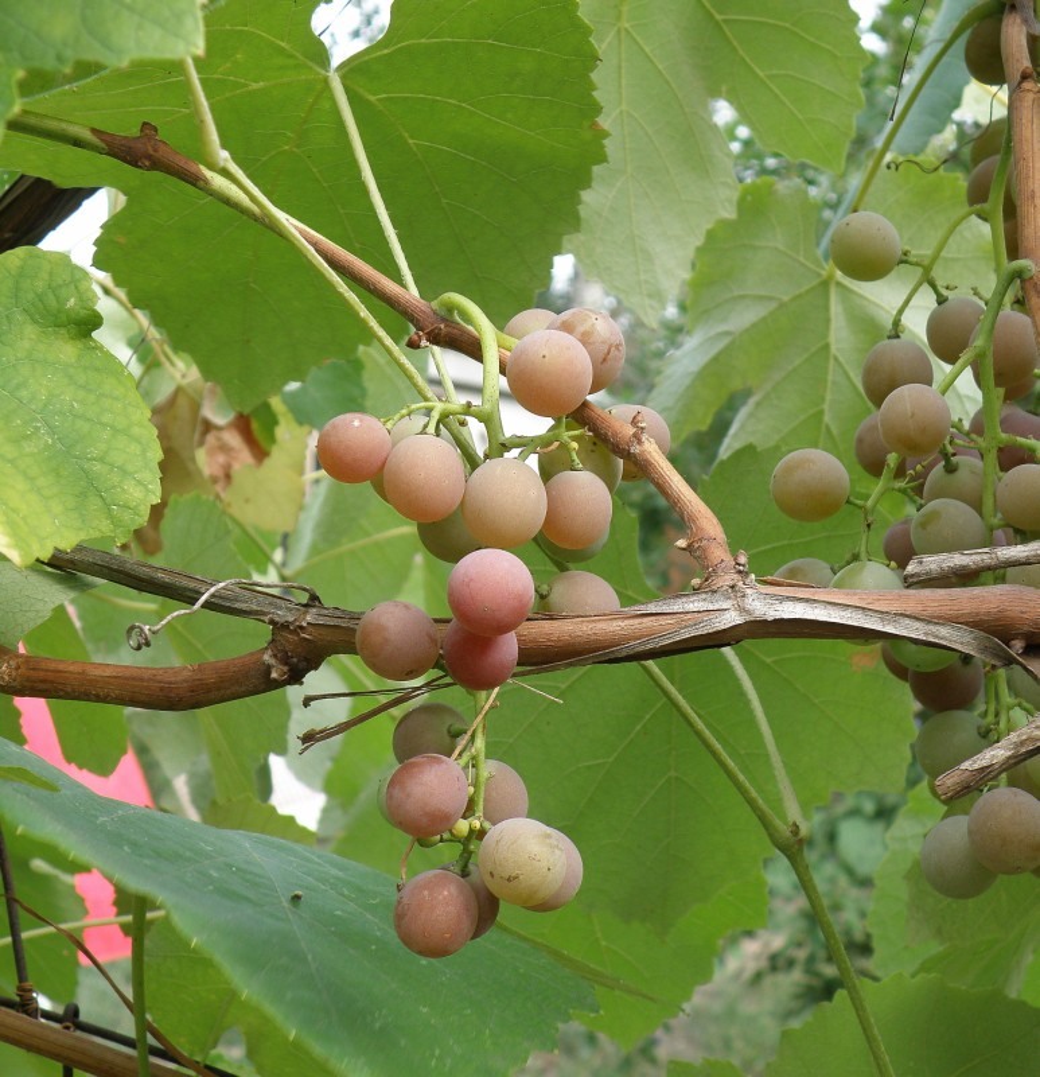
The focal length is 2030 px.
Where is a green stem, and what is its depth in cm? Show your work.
Location: (382, 212)
Edge pixels: (331, 72), (452, 400)
Size in the image = √((452 − 331)² + (400 − 72)²) = 350 px
Actual size ≈ 8.7 cm
Distance = focal length × actual size / size in the image = 2030 × 8.7 / 350 = 50.5 cm
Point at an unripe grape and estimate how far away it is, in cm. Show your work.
Location: (503, 502)
Edge pixels: (502, 548), (506, 458)
Size in the image = √((506 − 502)² + (548 − 458)²) = 90 px
Actual size ≈ 1.8 cm
Distance = focal length × actual size / size in the image = 2030 × 1.8 / 90 = 40.6 cm
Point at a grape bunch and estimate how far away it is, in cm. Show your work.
Location: (485, 610)
Edge pixels: (441, 955), (522, 314)
Size in the image = √((522 − 441)² + (955 − 314)²) = 646 px
Actual size ≈ 12.7 cm
Distance = focal length × actual size / size in the image = 2030 × 12.7 / 646 = 39.9 cm
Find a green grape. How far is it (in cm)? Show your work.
Location: (809, 485)
Edge pixels: (770, 488), (848, 481)
Size in the image = √((848 − 770)² + (488 − 481)²) = 78 px
Actual size ≈ 2.0 cm
Distance = focal length × actual size / size in the image = 2030 × 2.0 / 78 = 52.1 cm
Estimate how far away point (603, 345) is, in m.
0.429
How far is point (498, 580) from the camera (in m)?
0.380
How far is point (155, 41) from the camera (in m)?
0.353
